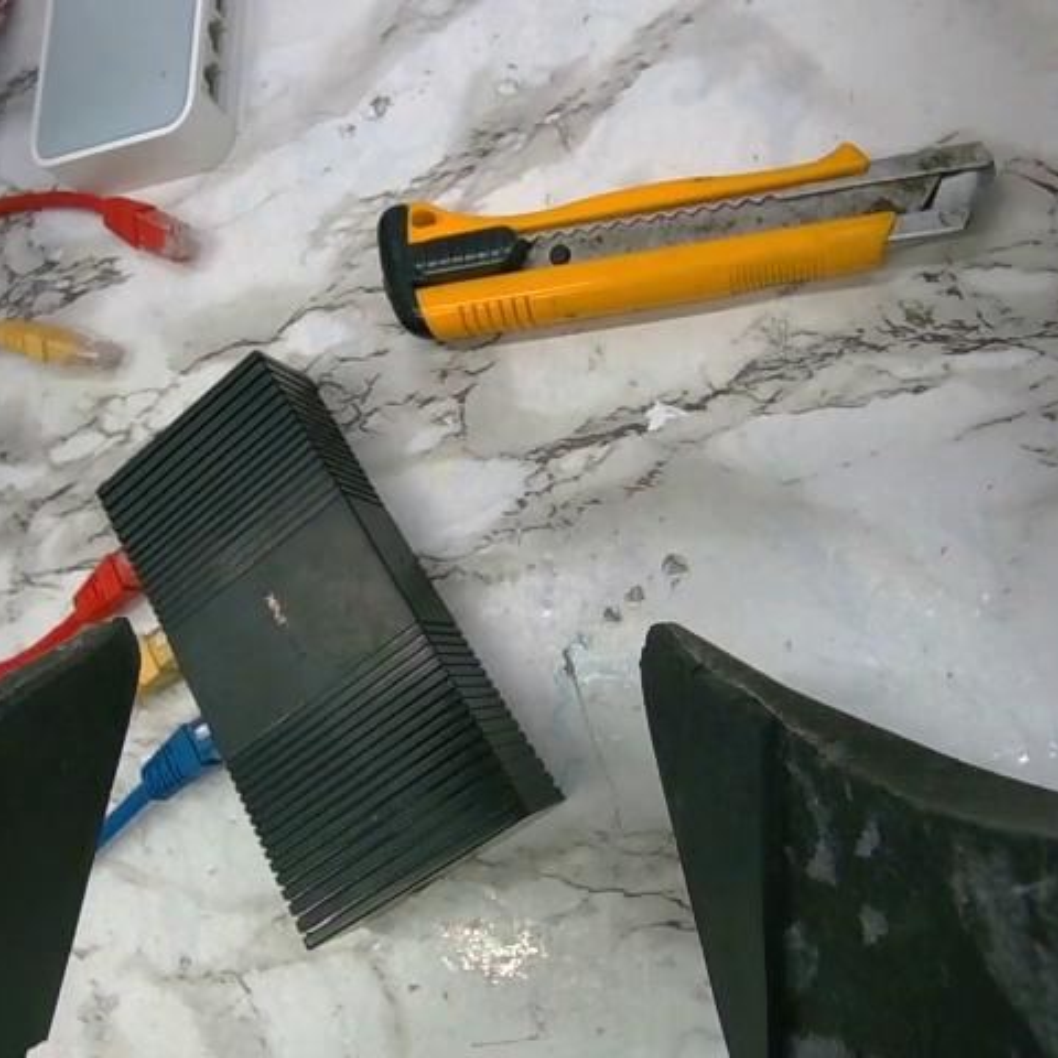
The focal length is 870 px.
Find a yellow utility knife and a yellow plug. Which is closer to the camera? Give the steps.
Yellow utility knife: pixel (708, 236), depth: about 20.3 cm
Yellow plug: pixel (159, 671), depth: about 24.5 cm
Depths: 20.3 < 24.5
Answer: yellow utility knife
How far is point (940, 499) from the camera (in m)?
0.19
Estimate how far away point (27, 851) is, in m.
0.11
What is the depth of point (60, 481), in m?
0.29
